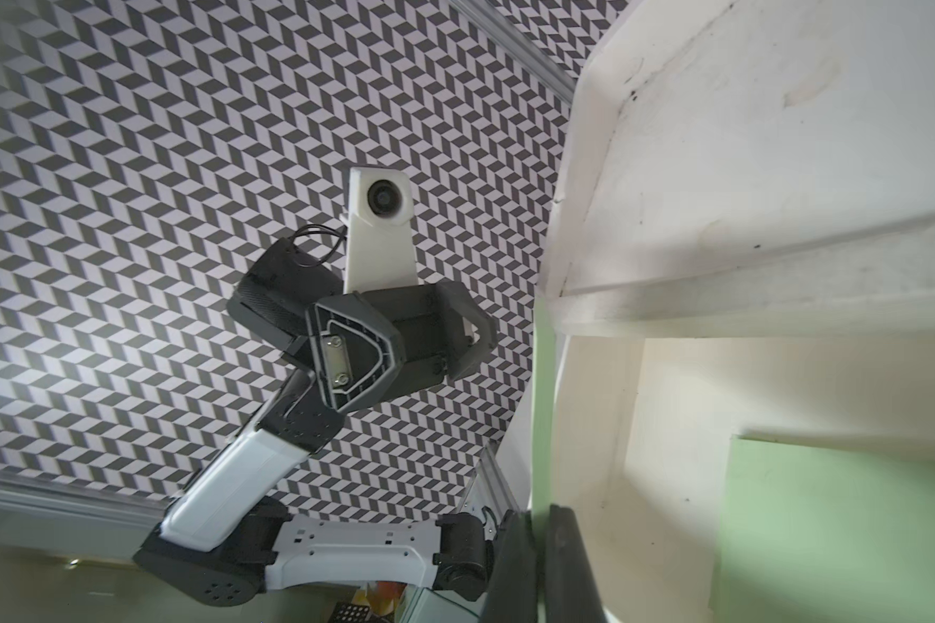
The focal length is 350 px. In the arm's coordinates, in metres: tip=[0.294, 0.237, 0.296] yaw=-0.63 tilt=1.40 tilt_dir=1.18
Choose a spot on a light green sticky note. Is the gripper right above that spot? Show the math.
Light green sticky note: at (844, 529)
Spot straight below the gripper: (751, 587)
Error right in the picture ≈ 0.039 m
Error up in the picture ≈ 0.009 m
Picture right, in the arm's axes = (cos(yaw), sin(yaw)) = (cos(-0.63), sin(-0.63)) = (0.808, -0.589)
Picture up, in the arm's axes = (-sin(yaw), cos(yaw)) = (0.589, 0.808)
Move = error right × picture right + error up × picture up = 0.039 × (0.808, -0.589) + 0.009 × (0.589, 0.808) = (0.037, -0.016) m
Goal = tip + move = (0.294, 0.237) + (0.037, -0.016) = (0.331, 0.221) m
Distance to move = √(0.037² + (-0.016)²) = 0.040 m
Lined up (within 0.02 m)? 0.040 ≥ 0.02, so no
